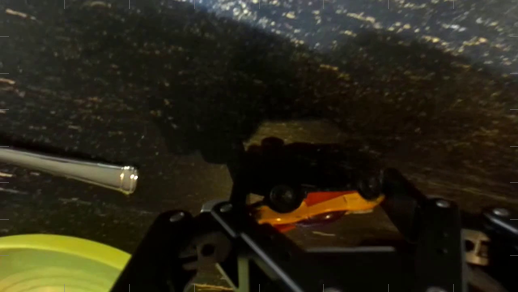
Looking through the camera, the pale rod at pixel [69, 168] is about 6 inches away.
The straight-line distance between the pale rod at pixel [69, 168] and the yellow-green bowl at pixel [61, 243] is 2 inches.
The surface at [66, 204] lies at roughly 7 inches from the camera.
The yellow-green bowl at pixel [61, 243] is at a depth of 7 inches.
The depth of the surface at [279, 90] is 6 inches.
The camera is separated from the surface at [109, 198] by 7 inches.
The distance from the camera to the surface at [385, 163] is 7 inches.
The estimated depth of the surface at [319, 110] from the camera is 6 inches.
